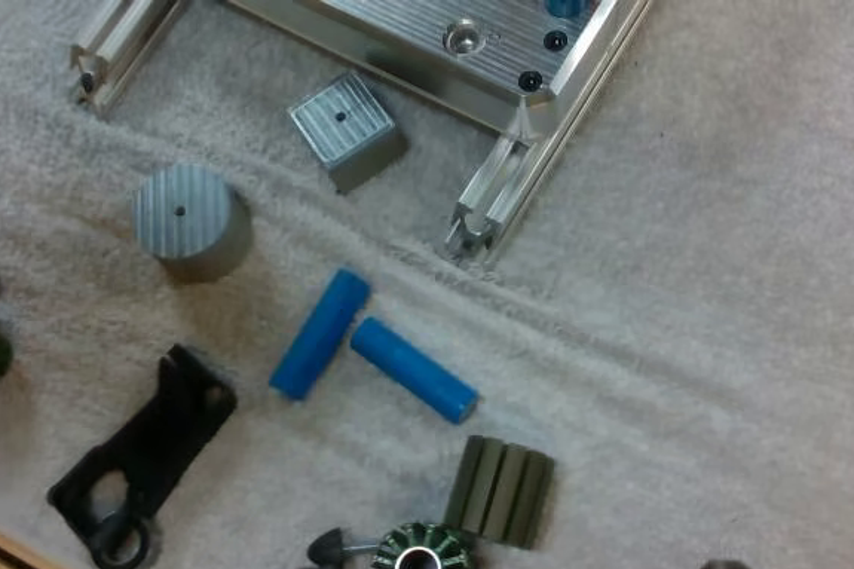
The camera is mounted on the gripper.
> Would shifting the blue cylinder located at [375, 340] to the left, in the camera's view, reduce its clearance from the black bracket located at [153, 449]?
yes
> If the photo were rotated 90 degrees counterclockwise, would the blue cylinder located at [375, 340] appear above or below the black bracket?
above
